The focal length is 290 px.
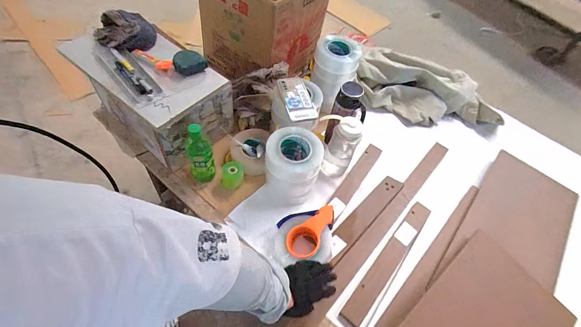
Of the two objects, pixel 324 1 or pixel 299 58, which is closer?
pixel 324 1

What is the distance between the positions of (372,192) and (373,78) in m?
0.463

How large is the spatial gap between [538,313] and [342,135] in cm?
57.6

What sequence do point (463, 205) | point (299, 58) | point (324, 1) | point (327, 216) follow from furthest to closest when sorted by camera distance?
point (299, 58), point (324, 1), point (463, 205), point (327, 216)

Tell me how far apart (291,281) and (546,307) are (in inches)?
22.00

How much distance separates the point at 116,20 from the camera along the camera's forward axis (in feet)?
2.661

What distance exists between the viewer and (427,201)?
2.843ft

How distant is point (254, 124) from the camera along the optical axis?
959mm

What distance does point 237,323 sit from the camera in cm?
112.0

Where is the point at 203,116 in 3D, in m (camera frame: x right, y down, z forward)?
(-0.240, -0.129, 0.811)

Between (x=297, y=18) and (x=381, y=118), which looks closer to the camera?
(x=297, y=18)

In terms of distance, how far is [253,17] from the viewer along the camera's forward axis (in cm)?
88.7

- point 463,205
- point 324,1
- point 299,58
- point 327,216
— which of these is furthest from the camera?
point 299,58

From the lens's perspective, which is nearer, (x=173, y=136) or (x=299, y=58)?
(x=173, y=136)

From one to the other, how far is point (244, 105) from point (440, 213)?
669 mm

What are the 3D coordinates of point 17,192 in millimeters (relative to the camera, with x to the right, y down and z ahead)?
(-151, 16, 163)

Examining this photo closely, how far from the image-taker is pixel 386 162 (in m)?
0.939

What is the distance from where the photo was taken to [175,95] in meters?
0.710

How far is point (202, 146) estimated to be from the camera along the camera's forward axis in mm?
760

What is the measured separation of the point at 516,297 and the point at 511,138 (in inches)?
24.99

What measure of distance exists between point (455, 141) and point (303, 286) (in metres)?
0.774

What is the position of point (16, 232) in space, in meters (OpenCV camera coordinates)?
(-0.137, 0.034, 0.146)

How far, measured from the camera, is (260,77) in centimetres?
93.0
